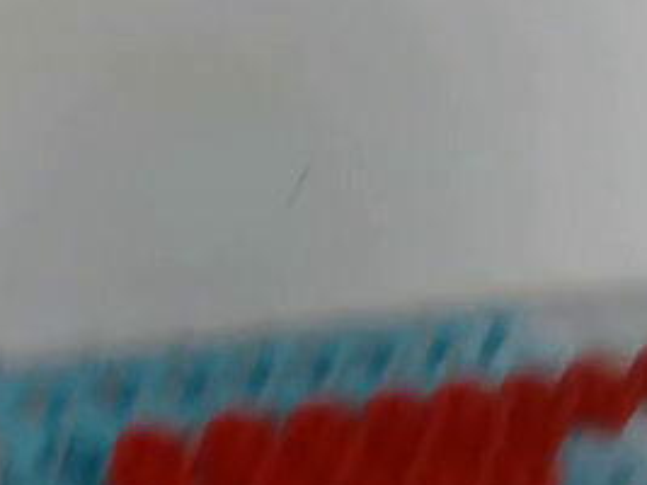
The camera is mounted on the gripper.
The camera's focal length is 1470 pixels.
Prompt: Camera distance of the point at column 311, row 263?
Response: About 78.1 cm

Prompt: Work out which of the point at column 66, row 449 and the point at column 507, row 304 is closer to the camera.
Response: The point at column 66, row 449

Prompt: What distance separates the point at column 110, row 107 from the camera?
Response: About 67.3 cm

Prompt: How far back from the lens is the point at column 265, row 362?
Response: About 67.0 cm

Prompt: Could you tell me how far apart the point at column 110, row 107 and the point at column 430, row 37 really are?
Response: About 16.9 cm

